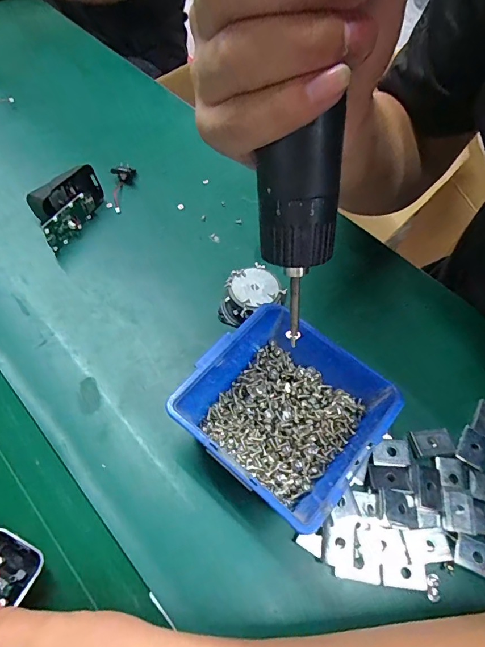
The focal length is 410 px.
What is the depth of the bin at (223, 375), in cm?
28.4
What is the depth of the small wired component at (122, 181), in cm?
42.0
